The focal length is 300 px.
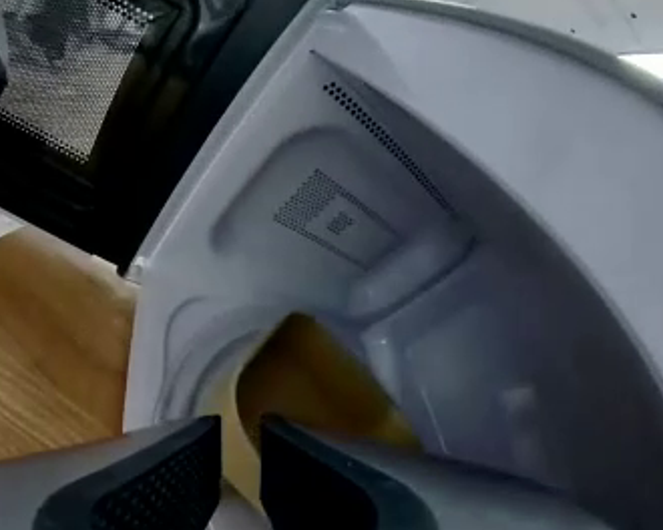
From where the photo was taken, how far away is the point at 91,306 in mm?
179

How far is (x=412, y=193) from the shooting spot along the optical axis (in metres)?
0.237

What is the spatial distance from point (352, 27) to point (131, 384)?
0.223 metres

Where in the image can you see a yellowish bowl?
[334, 376]

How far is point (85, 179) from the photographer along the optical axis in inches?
6.30

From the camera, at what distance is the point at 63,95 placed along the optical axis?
0.410ft

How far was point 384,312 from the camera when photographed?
360 millimetres

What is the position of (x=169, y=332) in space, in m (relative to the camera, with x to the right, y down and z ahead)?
(-0.104, 0.045, 0.176)

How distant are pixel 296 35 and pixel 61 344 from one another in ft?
0.776

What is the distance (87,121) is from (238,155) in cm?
10.5

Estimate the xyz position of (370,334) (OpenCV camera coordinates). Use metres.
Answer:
(0.049, 0.083, 0.371)

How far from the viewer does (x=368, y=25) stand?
0.102 m

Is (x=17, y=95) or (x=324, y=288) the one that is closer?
(x=17, y=95)

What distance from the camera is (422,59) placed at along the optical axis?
7.8cm

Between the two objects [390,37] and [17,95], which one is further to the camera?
[17,95]

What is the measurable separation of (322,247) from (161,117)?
174mm

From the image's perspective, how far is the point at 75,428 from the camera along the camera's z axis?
0.415 ft

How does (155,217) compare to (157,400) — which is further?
(155,217)
